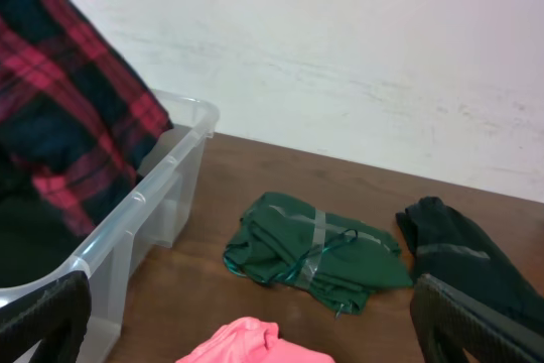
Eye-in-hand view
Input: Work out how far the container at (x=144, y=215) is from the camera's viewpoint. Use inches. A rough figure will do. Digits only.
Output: 8
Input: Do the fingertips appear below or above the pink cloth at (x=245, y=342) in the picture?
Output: Above.
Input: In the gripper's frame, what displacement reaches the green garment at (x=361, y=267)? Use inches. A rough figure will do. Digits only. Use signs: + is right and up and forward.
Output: (4, -5, 7)
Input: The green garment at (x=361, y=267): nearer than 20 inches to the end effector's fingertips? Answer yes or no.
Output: Yes.
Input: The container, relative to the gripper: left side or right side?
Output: left
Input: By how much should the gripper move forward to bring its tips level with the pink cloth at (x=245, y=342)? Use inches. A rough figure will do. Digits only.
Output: 4
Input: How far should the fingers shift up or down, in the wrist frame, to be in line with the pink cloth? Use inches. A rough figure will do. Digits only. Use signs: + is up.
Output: -5
